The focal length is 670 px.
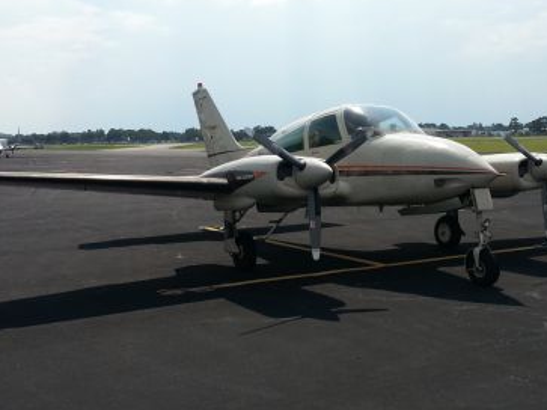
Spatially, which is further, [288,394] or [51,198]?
[51,198]

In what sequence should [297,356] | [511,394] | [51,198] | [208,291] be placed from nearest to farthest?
[511,394], [297,356], [208,291], [51,198]

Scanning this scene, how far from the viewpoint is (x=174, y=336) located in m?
9.64

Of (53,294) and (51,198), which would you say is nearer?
(53,294)

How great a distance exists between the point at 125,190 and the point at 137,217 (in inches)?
490

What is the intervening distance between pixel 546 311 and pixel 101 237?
14115 millimetres

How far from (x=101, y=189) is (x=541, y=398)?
30.8ft

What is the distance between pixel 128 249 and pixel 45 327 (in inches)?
305

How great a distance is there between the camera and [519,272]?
43.8ft

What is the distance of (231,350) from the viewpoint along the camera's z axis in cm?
886

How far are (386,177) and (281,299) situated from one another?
10.8ft

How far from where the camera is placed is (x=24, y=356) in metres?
8.97

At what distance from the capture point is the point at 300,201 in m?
13.4

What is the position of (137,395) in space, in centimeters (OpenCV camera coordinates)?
(-146, 206, 734)

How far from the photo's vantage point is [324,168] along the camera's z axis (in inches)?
491

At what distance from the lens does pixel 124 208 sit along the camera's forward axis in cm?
2948

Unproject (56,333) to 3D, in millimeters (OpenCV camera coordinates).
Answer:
(-3158, 1887, 10031)

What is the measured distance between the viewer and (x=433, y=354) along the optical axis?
326 inches

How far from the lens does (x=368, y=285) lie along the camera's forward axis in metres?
12.6

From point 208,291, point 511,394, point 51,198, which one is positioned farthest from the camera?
point 51,198

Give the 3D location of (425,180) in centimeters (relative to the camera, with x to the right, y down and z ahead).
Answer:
(291, -48, 1260)

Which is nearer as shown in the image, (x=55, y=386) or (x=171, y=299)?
(x=55, y=386)

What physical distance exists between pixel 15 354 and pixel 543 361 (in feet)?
22.2
